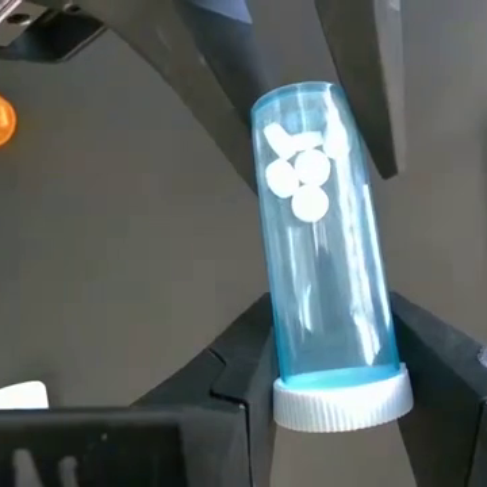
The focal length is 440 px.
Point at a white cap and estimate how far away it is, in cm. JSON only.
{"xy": [351, 407], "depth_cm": 7.1}
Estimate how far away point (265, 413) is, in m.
0.07
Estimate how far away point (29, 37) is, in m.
0.14
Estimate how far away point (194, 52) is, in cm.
9.0
